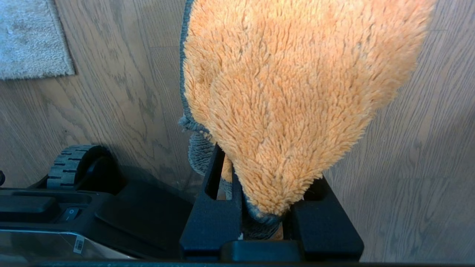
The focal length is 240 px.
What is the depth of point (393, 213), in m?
0.568
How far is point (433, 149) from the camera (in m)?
0.484
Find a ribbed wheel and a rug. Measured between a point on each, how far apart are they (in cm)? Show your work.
Ribbed wheel: at (76, 158), depth ≈ 43.7 cm
Rug: at (35, 58), depth ≈ 41.9 cm
Difference in the image plane ≈ 18.9 cm
Depth difference = 43.7 - 41.9 = 1.8 cm
Distance = sqrt(difference in the image plane^2 + depth difference^2) = sqrt(18.9^2 + 1.8^2) = 19.0 cm
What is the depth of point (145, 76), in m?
0.452
